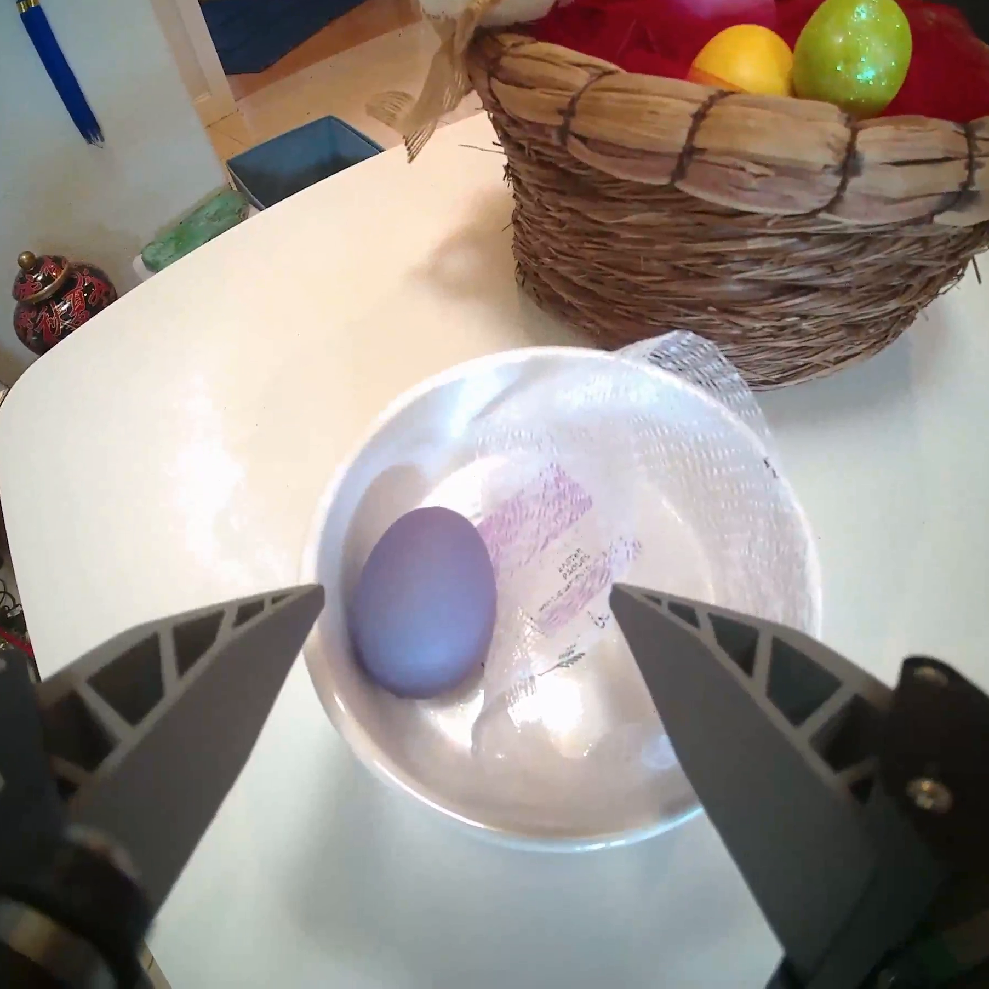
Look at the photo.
If the picture were flipped upside down, would the purple egg at pixel (424, 590) be above the orange egg at pixel (746, 55)? -> Yes.
Counting pixel columns from the left edge, does the orange egg at pixel (746, 55) sit in a higher-numbered column than the purple egg at pixel (424, 590)? -> Yes.
Which of the orange egg at pixel (746, 55) or the purple egg at pixel (424, 590) would come nearer the other if slid leftward in the camera's view? -> The orange egg.
